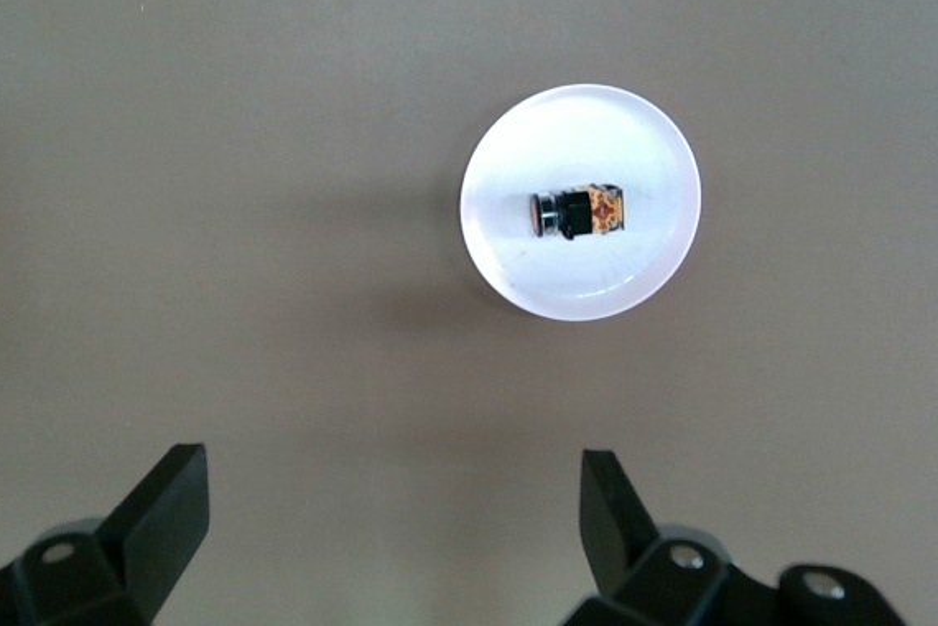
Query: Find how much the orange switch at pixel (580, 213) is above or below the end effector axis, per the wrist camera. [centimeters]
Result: up: 3.8cm
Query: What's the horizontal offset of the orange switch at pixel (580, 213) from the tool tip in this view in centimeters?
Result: right: 11.7cm
